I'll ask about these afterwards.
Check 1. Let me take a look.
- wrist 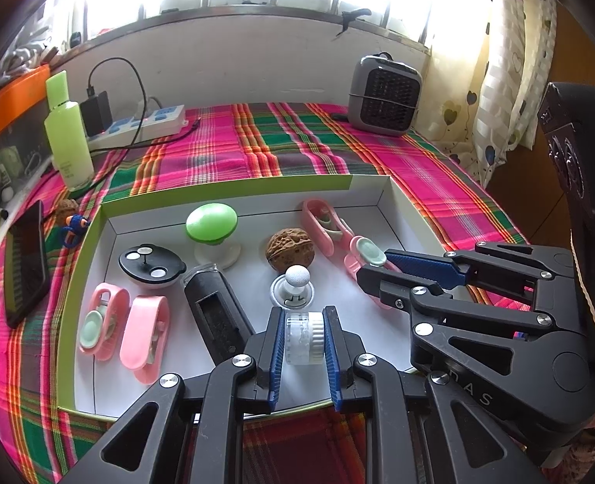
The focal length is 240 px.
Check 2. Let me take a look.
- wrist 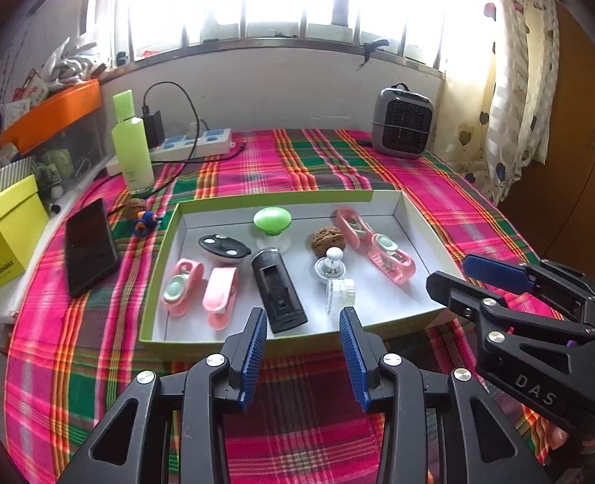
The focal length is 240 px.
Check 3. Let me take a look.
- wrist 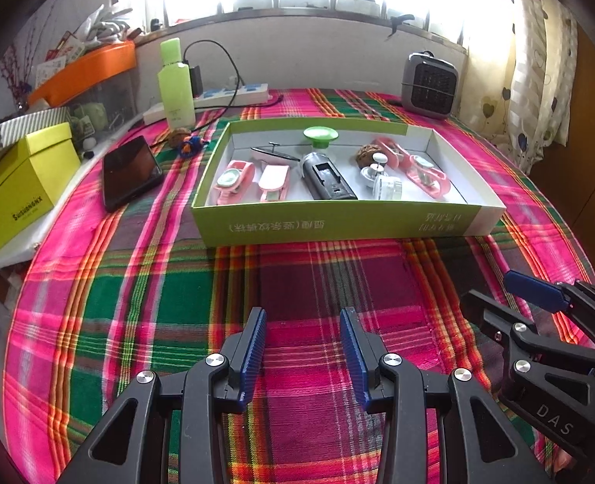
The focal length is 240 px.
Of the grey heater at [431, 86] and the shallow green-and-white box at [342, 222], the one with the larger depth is the grey heater.
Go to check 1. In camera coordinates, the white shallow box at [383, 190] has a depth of 20.2 cm.
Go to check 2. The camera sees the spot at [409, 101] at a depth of 33.9 cm.
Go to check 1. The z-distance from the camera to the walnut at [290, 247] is 14.2 cm.
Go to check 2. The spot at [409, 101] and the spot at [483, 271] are 34.8 cm apart.
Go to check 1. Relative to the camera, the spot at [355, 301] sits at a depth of 14.9 cm.
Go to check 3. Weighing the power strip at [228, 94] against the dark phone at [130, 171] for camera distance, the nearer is the dark phone.
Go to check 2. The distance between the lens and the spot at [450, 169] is 41.6 cm.
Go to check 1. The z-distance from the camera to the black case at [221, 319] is 10.9 cm.
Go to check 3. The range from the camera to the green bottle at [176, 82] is 25.8 cm.
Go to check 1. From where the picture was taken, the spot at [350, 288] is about 15.5 cm away.
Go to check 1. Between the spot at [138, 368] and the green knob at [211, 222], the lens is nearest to the spot at [138, 368].
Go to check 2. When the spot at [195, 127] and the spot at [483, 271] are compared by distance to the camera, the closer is the spot at [483, 271].
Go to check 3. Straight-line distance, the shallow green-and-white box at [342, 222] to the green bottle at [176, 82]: 32.0 cm.
